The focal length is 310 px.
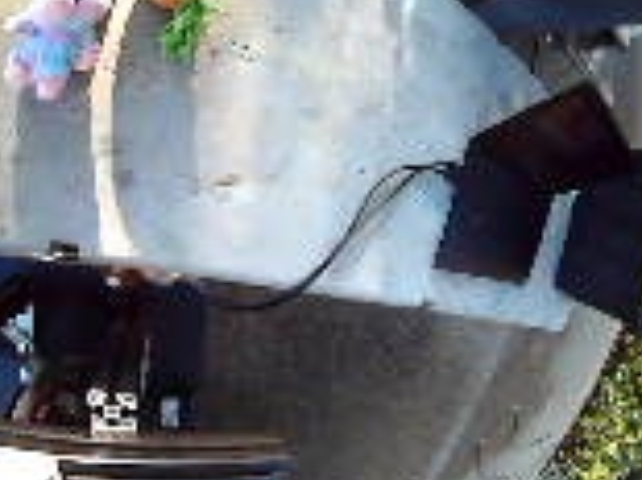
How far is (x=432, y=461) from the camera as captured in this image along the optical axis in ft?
5.056

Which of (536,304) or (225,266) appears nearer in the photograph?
(225,266)

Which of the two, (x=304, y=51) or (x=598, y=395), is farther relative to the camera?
(x=598, y=395)

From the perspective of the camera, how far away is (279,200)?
425mm

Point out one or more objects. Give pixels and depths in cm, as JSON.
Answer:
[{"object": "grey table", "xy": [321, 109], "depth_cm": 42.0}]

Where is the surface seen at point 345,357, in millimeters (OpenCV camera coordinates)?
(96, 452, 1139)

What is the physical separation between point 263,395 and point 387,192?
0.890 m

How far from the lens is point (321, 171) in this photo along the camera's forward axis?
0.439 metres

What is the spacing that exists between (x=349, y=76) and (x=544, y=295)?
2.606ft

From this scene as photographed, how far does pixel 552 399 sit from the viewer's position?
213.2 centimetres

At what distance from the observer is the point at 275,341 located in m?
1.015

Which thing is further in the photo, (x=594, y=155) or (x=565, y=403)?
(x=565, y=403)

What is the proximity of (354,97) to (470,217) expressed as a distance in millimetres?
304

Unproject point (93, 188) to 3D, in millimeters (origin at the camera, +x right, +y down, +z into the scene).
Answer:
(-272, -73, 327)

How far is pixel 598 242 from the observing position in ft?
2.109

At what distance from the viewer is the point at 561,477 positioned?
250.0 cm

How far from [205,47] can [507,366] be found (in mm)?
2086

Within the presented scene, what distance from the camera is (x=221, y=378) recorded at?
95.8 cm
